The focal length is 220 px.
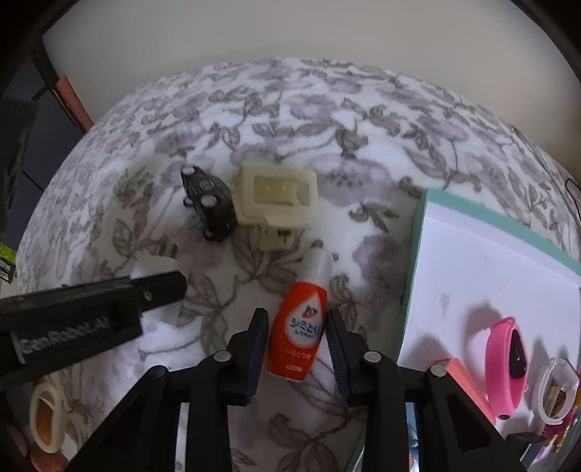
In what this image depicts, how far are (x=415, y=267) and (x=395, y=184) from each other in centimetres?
8.6

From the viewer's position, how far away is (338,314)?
106mm

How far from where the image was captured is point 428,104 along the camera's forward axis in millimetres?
204

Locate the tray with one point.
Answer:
(490, 261)

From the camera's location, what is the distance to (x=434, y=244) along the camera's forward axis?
0.133 m

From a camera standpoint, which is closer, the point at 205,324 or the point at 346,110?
the point at 205,324

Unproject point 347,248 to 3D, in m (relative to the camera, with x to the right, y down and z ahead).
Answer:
(0.034, -0.005, 0.142)

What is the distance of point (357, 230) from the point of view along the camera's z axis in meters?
0.147

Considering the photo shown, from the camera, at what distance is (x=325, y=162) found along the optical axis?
0.568 feet

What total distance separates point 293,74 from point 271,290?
324 millimetres

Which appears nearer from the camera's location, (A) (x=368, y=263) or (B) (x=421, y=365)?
(B) (x=421, y=365)

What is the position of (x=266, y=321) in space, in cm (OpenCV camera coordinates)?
(-1.4, 3.3, 10.7)

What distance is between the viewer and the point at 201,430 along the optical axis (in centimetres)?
4.1

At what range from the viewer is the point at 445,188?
5.91 inches

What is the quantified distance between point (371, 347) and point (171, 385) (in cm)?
10.5

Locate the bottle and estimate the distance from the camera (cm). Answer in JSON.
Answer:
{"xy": [301, 327], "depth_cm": 10.5}

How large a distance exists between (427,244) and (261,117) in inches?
8.13

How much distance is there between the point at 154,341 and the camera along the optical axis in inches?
5.14

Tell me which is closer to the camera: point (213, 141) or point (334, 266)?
point (334, 266)
